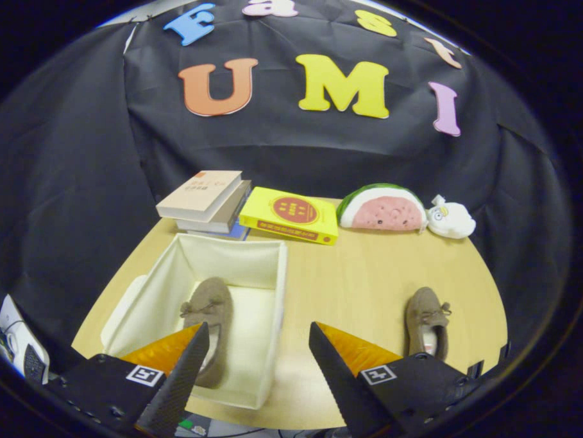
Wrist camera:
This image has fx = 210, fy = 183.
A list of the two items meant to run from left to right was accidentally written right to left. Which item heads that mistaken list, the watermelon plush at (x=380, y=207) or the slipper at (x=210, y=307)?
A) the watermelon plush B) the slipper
A
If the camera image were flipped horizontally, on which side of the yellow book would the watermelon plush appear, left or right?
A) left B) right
A
